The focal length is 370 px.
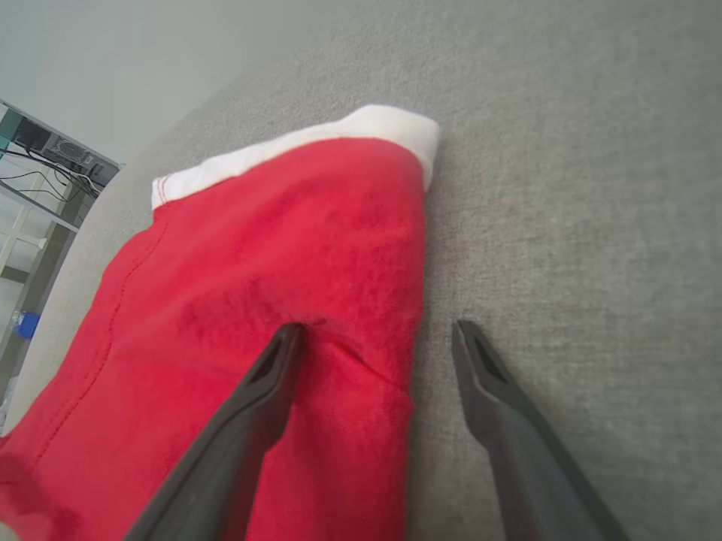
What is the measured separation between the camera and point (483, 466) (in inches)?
3.18

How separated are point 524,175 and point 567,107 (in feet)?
0.076

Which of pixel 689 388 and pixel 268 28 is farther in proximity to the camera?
pixel 268 28

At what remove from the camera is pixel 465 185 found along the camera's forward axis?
11.7 centimetres

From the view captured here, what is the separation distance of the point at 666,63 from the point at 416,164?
68mm

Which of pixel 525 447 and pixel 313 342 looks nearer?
pixel 525 447

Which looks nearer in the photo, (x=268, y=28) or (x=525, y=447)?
(x=525, y=447)

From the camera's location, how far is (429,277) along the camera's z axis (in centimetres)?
11.1

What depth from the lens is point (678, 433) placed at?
6.2 cm

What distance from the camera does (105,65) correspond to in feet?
2.429

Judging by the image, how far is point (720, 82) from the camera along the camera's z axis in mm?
82

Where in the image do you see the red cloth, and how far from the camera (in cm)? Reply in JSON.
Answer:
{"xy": [253, 285], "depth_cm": 11.7}

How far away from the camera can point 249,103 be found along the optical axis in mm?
282

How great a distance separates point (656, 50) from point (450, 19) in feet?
0.296

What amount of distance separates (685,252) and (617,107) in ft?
0.147

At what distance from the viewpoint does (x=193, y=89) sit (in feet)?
2.504

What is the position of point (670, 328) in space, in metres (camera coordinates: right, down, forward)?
(0.061, 0.011, 0.069)

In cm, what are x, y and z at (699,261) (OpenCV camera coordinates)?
(6.8, -0.2, 7.1)
